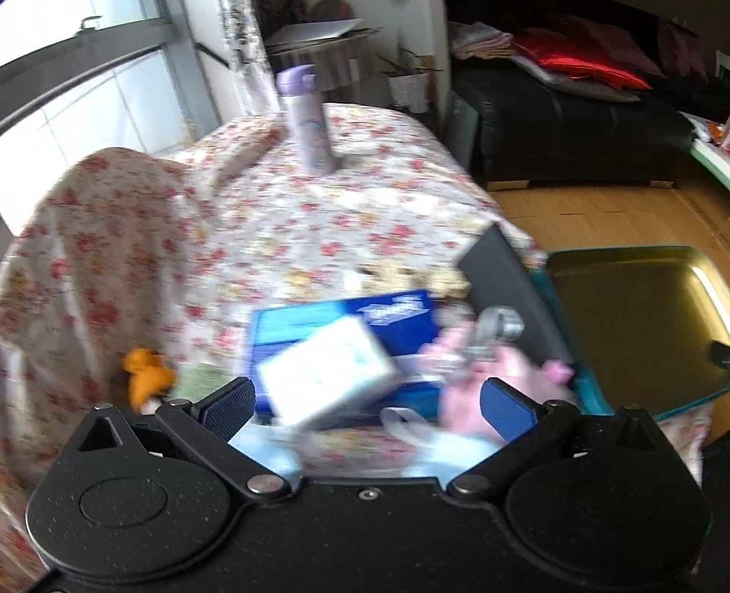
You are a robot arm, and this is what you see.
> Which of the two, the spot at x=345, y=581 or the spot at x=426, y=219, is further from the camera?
spot at x=426, y=219
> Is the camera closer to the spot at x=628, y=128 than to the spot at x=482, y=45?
Yes
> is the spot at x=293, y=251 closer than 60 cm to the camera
Yes
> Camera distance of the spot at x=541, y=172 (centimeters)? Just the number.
101.3
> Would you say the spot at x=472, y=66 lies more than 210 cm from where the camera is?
No
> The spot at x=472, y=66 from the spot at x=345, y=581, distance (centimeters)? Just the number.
136.8
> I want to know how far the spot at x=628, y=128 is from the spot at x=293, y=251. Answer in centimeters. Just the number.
116.8
